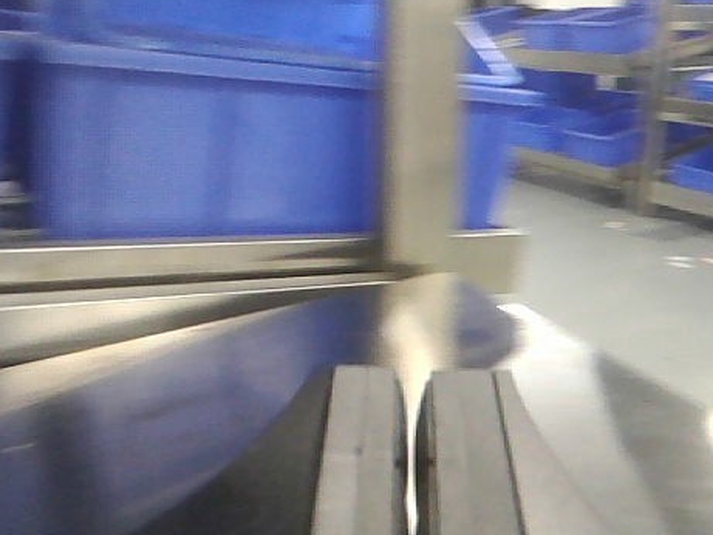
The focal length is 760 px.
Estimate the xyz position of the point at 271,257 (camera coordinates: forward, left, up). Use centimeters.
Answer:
(65.8, 7.2, 0.9)

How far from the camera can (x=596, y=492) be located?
38.7 cm

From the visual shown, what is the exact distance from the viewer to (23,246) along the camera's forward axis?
0.575m

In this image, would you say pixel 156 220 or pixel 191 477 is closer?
pixel 191 477

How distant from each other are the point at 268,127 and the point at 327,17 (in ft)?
1.416

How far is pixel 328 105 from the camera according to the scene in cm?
68.0

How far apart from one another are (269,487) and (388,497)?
0.013m

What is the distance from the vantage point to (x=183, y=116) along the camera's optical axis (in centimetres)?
61.9

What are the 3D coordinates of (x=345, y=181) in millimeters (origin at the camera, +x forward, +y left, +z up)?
(713, 10, 80)

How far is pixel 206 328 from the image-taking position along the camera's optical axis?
23.04 inches

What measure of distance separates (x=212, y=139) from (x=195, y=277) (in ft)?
0.377

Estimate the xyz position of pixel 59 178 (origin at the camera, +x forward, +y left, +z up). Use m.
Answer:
(0.592, 0.224, 0.068)

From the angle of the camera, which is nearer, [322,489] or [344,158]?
[322,489]

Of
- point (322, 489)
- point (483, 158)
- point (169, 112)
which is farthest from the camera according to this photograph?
point (483, 158)

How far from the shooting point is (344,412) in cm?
9.8

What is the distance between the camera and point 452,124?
2.208ft

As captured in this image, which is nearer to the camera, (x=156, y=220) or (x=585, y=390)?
(x=585, y=390)

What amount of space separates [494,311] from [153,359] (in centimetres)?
26.0

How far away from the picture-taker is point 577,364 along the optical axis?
529mm

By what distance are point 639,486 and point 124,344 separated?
1.172 ft

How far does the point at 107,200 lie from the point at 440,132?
28.3cm

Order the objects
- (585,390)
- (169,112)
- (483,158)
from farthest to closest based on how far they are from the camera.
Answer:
(483,158)
(169,112)
(585,390)

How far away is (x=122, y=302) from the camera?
57.2 centimetres
